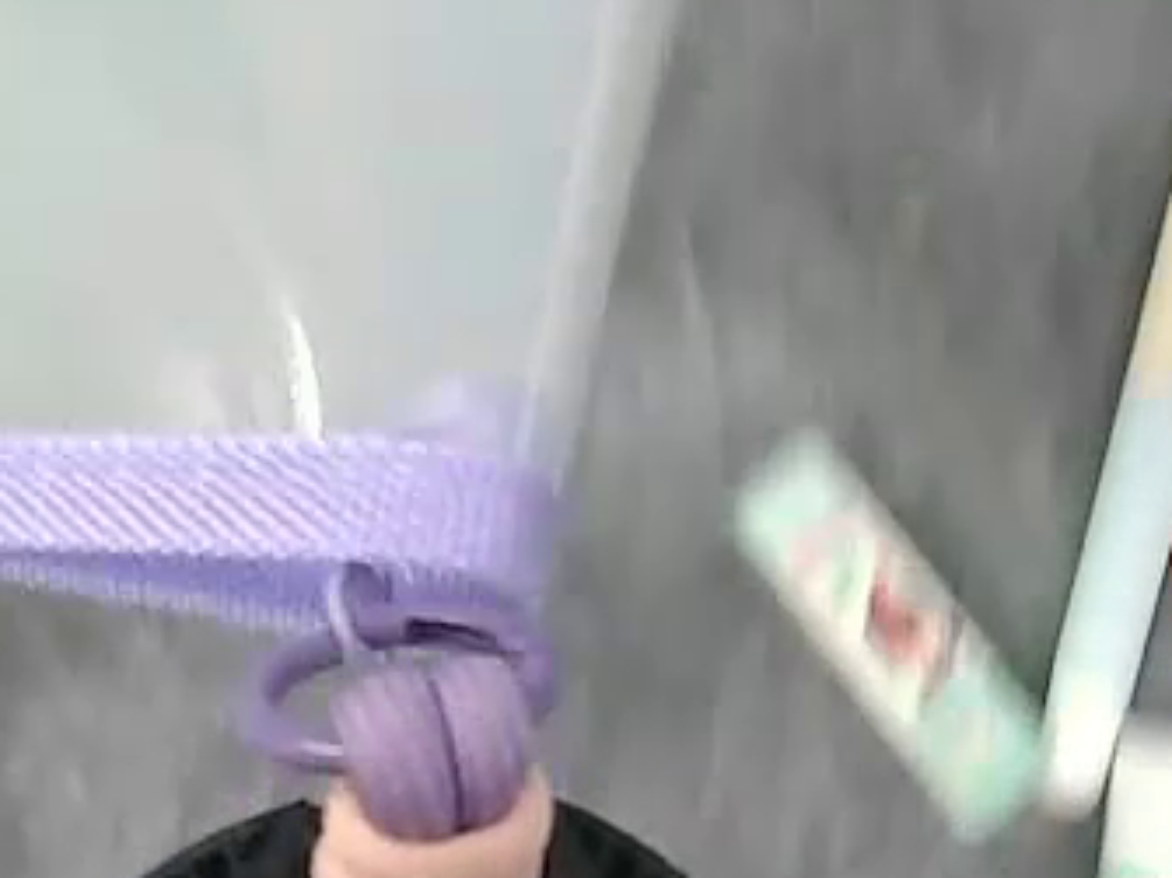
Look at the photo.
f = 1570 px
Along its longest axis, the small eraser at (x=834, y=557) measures 7cm.
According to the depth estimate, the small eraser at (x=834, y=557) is 25cm from the camera.
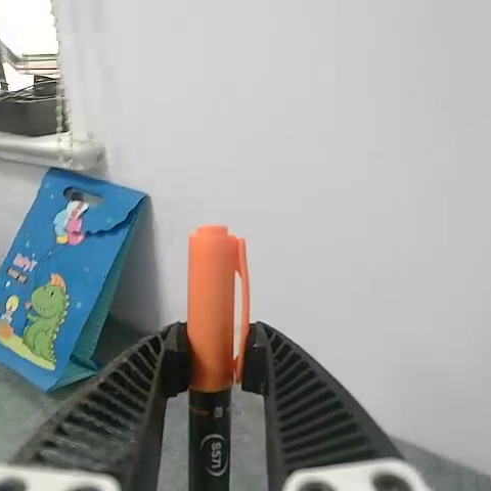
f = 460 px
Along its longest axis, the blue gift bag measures 27cm.
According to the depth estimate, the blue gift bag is 59cm from the camera.
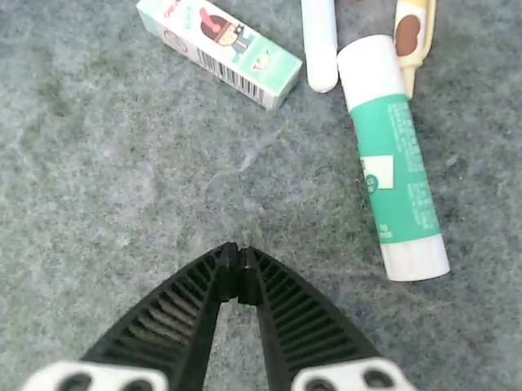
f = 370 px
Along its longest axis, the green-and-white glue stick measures 8cm.
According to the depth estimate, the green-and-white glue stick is 12cm from the camera.
